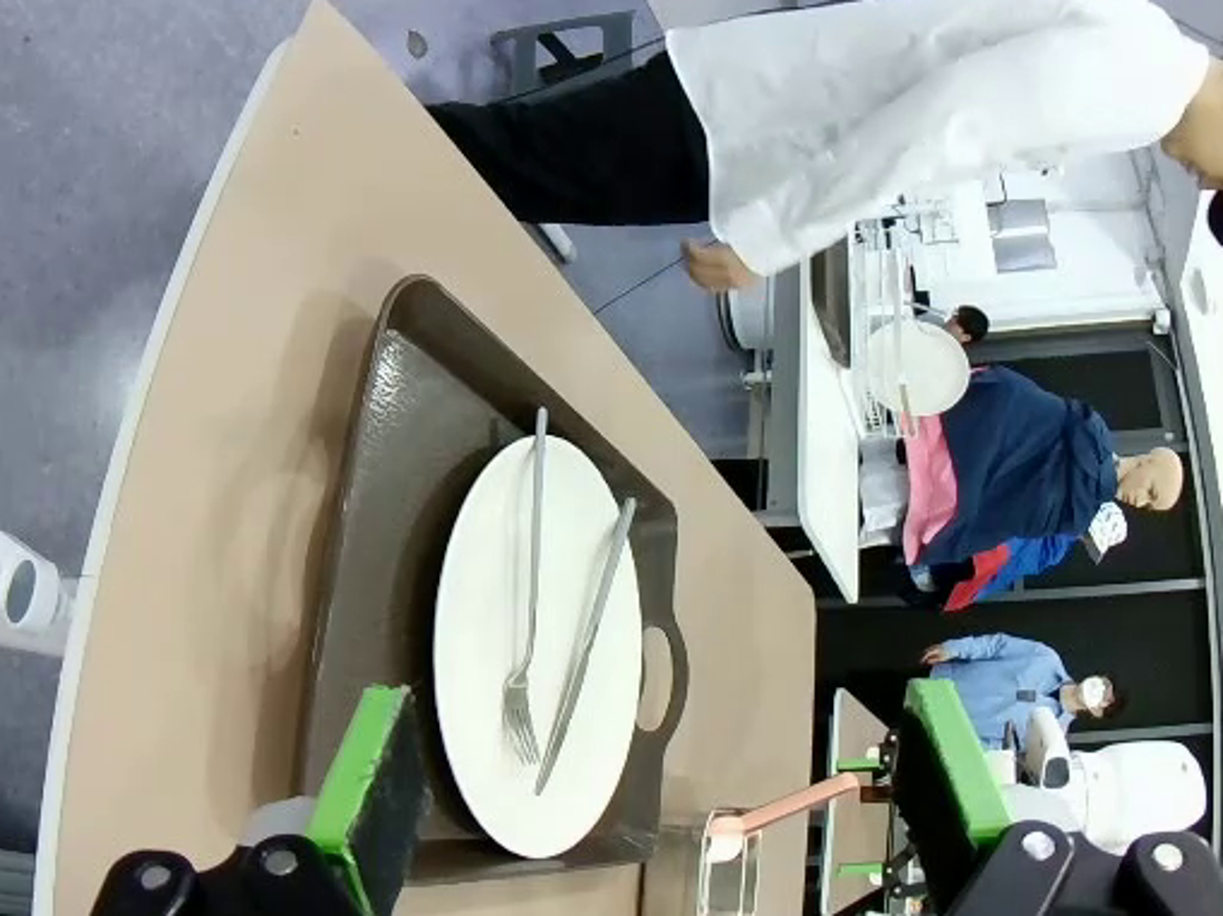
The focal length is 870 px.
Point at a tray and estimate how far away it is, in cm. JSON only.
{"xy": [450, 395], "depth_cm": 46.6}
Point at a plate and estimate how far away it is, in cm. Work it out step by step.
Position in the image: (935, 371)
Edge pixels: (868, 367), (969, 367)
Apparent size = 969 - 868 = 101 px
Physical size ≈ 24.4 cm
Depth = focal length · physical size / apparent size = 870 · 24.4 / 101 = 210.2 cm
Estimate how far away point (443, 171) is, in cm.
47.9
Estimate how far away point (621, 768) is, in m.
0.582
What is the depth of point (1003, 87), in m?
0.900
